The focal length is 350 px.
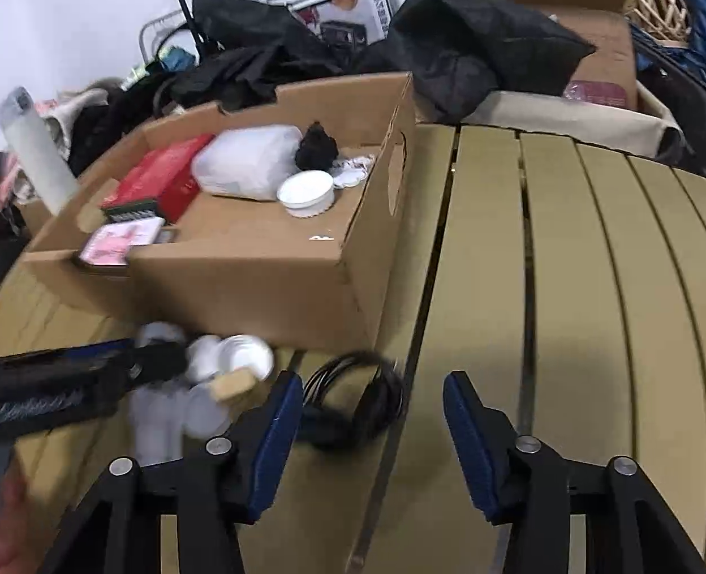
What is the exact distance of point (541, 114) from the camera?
0.286m

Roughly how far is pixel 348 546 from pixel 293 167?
257 millimetres

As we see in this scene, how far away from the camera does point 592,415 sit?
0.125m

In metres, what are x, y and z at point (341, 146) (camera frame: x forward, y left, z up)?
(0.299, 0.011, 0.128)

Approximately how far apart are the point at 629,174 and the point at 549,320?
19.3 centimetres

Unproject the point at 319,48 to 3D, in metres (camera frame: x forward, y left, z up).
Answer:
(0.578, 0.075, 0.479)

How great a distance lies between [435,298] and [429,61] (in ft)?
0.861

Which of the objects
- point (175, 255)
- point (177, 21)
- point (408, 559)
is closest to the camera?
point (408, 559)

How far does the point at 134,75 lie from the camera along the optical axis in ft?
1.895

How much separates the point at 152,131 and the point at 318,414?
36.4cm

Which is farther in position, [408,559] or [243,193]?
[243,193]

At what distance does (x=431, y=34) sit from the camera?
281mm

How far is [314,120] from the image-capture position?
0.933 feet

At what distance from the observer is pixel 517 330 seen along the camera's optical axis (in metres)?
0.163

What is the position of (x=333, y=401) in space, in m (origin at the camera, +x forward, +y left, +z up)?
(0.159, 0.010, -0.054)

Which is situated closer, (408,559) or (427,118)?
(408,559)

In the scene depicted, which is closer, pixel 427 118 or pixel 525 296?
pixel 525 296

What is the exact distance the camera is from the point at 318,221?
0.778ft

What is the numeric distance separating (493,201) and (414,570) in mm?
226

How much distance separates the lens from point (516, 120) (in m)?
0.296

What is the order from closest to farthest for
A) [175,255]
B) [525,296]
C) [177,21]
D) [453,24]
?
[175,255], [525,296], [453,24], [177,21]

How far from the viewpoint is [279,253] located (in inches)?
4.73

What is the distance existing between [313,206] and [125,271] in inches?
5.16
